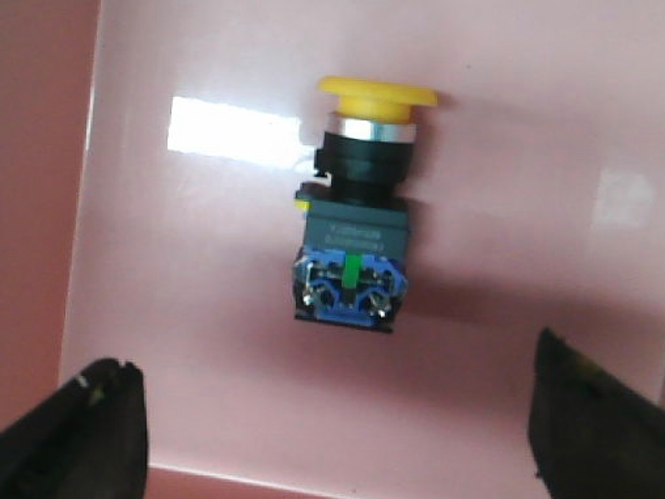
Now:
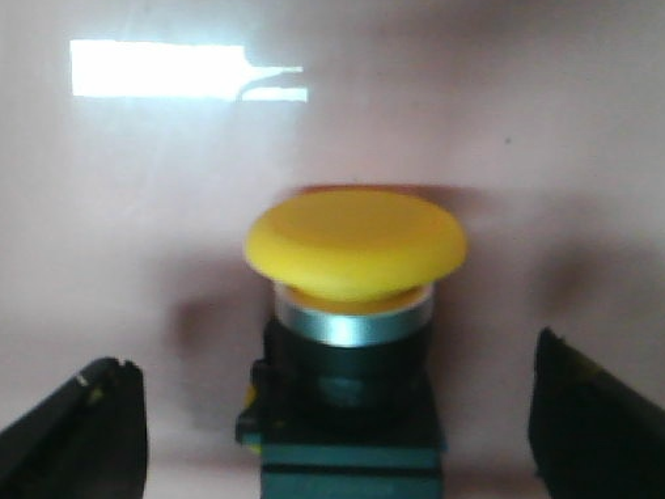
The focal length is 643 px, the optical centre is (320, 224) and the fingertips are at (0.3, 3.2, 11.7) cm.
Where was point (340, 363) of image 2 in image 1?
[360, 151]
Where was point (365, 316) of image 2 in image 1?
[378, 123]
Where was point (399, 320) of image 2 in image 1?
[396, 131]
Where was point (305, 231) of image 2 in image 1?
[349, 74]
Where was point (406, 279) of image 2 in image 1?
[403, 99]
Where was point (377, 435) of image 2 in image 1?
[374, 203]
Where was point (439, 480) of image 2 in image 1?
[407, 232]
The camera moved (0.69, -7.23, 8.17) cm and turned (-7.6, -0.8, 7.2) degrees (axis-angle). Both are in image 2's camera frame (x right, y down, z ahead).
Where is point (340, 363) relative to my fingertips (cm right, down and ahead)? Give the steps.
Match in image 1: (360, 151)
Lens distortion: small
With the camera's turn undone = (360, 151) rotated by (7.6, 0.8, -7.2) degrees = (355, 58)
Parallax in y = 58 - 363 = -305 px
Pixels from centre = 58 - 224 = -166 px
Depth = (focal length * move down - pixels from centre * move ahead) / parallax = (643 * (-7.23) - (-166) * 8.17) / (-305) = (-4648.89 - (-1356.22)) / (-305) = -3292.67 / (-305) = 10.8 cm
Right of the camera = (x - centre x) * depth / focal length = (340 - 320) * 10.8 / 643 = 0.3 cm
Down from the camera = (y - centre y) * depth / focal length = (363 - 224) * 10.8 / 643 = 2.3 cm
From the fingertips = (right, down, depth) - fingertips = (0.3, 2.3, 10.8) - (0.3, 3.2, 11.7) = (0.0, -0.9, -0.9) cm
Would the fingertips close on that exact spot? maybe
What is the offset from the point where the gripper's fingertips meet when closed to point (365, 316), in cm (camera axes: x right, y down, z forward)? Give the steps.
Match in image 1: (378, 123)
Lens distortion: small
With the camera's turn undone = (378, 123) rotated by (7.6, 0.8, -7.2) degrees = (370, 26)
Parallax in y = 26 - 316 = -290 px
Pixels from centre = 26 - 224 = -198 px
Depth = (focal length * move down - pixels from centre * move ahead) / parallax = (643 * (-7.23) - (-198) * 8.17) / (-290) = (-4648.89 - (-1617.66)) / (-290) = -3031.23 / (-290) = 10.5 cm
Right of the camera = (x - centre x) * depth / focal length = (365 - 320) * 10.5 / 643 = 0.7 cm
Down from the camera = (y - centre y) * depth / focal length = (316 - 224) * 10.5 / 643 = 1.5 cm
From the fingertips = (right, down, depth) - fingertips = (0.7, 1.5, 10.5) - (0.3, 3.2, 11.7) = (0.4, -1.7, -1.2) cm
Would the fingertips close on that exact spot? no
